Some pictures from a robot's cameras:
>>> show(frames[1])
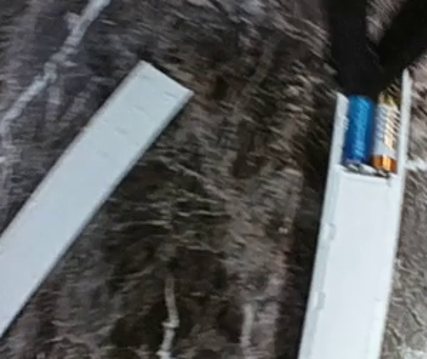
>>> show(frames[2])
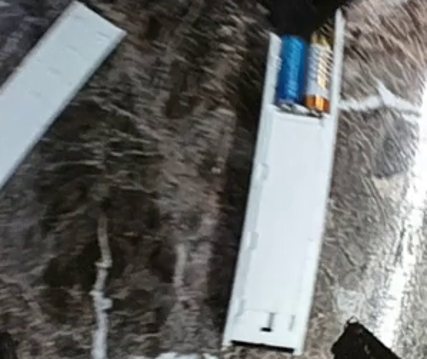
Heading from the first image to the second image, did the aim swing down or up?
down
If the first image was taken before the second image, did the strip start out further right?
yes
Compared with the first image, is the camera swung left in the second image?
no
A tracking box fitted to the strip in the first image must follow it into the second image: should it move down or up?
up
